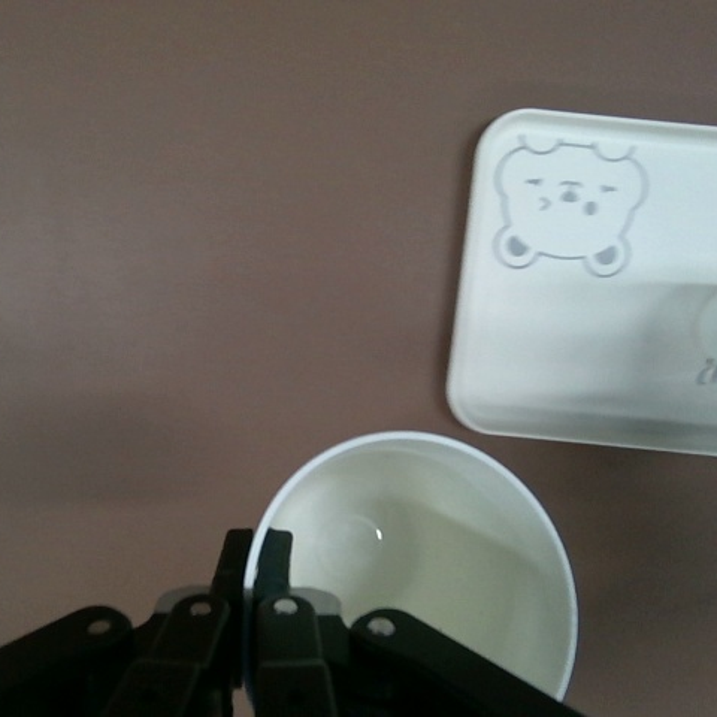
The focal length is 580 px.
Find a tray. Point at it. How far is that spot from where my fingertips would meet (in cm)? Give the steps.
Where the fingertips would meet: pixel (256, 584), depth ≈ 16.4 cm
Tray: pixel (611, 224), depth ≈ 39.7 cm
Ahead = object depth - fingertip depth = 39.7 - 16.4 = 23.3 cm
Right of the fingertips ≈ 23.0 cm
Down from the fingertips ≈ -15.9 cm
Straight-line distance = √(ahead² + right² + down²) = √(23.3² + 23.0² + (-15.9)²) = 36.4 cm
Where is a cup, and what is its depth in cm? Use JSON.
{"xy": [410, 522], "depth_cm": 20.2}
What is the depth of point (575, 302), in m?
0.403
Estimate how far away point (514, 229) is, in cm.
39.8
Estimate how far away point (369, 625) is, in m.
0.111
